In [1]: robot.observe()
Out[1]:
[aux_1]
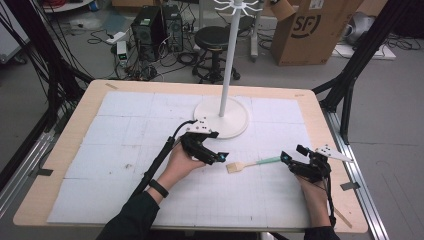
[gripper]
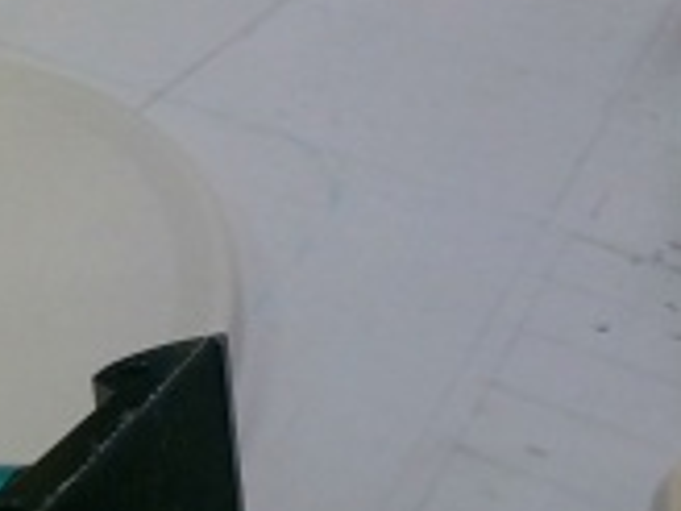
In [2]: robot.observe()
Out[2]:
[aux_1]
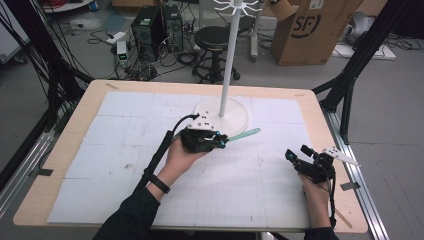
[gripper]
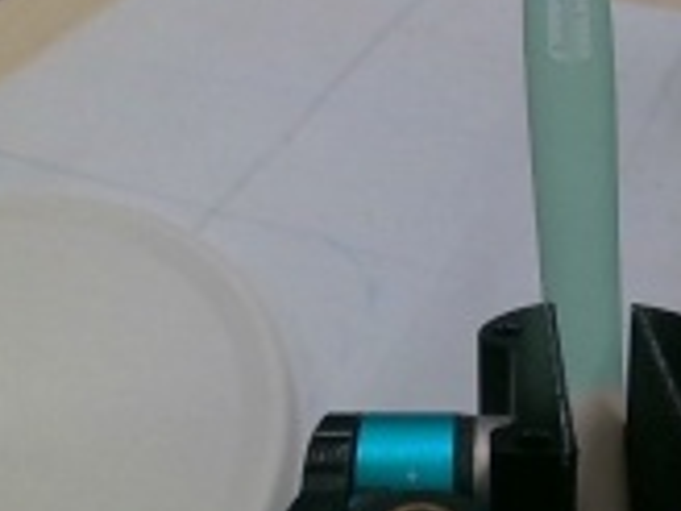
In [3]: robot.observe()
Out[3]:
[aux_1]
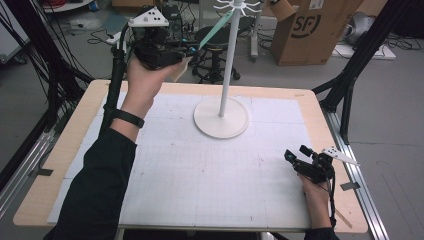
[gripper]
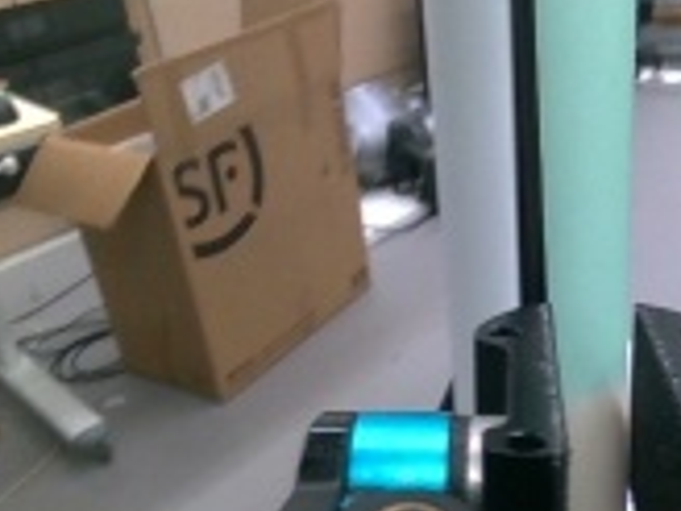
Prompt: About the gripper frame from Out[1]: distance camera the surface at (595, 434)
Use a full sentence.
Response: Judging by eye, the surface at (595, 434) is 7.5 inches from the camera.

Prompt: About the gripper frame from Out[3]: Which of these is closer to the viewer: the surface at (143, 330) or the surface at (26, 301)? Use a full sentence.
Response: Measured from the camera, the closer of the surface at (143, 330) and the surface at (26, 301) is the surface at (143, 330).

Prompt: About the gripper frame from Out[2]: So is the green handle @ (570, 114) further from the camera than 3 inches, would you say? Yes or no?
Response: yes

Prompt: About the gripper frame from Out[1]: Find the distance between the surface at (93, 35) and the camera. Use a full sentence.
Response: The camera is separated from the surface at (93, 35) by 12.5 inches.

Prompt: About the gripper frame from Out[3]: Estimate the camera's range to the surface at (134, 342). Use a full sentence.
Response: From where the picture was taken, the surface at (134, 342) is about 78.6 inches away.

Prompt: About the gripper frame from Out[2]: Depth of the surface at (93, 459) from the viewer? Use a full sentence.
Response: The camera is separated from the surface at (93, 459) by 9.3 inches.

